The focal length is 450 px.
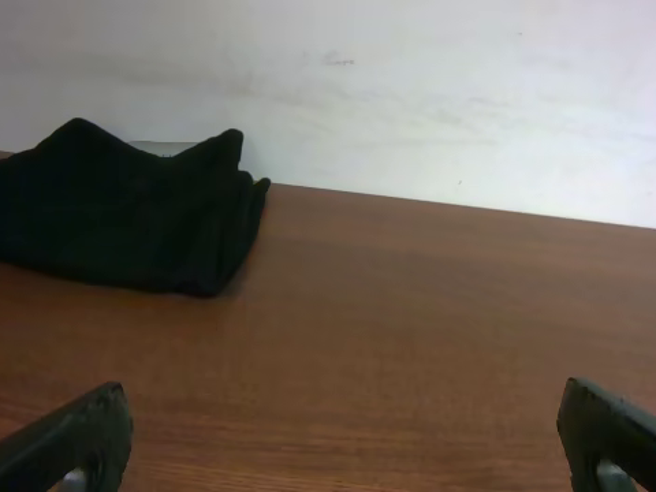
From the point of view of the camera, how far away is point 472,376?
34.0cm

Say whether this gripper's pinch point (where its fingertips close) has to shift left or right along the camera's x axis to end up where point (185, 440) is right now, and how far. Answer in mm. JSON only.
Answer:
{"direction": "left", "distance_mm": 90}

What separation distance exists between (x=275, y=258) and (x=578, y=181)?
0.44m

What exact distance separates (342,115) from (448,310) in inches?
12.07

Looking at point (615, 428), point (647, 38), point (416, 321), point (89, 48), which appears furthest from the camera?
point (89, 48)

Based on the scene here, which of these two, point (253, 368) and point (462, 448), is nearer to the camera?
point (462, 448)

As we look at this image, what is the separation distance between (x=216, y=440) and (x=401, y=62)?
1.543 feet

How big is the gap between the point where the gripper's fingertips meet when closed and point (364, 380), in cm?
24.2

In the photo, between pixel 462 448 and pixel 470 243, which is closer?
pixel 462 448

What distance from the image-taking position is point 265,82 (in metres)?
0.57

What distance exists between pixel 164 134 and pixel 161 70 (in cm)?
8.5

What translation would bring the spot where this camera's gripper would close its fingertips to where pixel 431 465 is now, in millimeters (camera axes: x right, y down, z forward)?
(60, 102, 176)

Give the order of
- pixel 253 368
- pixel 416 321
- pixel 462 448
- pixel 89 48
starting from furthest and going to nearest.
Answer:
pixel 89 48 → pixel 416 321 → pixel 253 368 → pixel 462 448

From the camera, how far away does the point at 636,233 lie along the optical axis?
1.978ft

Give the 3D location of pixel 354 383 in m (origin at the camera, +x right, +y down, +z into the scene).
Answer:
(0.020, 0.101, 0.324)

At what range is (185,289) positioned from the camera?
390mm

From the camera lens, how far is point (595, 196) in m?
0.61

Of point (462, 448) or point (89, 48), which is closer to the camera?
point (462, 448)

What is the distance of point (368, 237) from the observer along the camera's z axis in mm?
522

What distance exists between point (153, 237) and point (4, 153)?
1.277ft

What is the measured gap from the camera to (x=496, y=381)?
33.6 centimetres

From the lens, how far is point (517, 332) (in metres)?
0.39

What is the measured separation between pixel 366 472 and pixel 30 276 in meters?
0.33

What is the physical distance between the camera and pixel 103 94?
60.5cm

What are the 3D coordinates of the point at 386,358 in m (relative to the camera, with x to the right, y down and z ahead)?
(0.046, 0.089, 0.349)

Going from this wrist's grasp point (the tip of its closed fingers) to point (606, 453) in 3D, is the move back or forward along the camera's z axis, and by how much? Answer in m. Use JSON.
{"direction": "back", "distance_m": 0.018}

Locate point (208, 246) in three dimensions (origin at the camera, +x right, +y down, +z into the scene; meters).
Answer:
(-0.111, 0.001, 0.420)
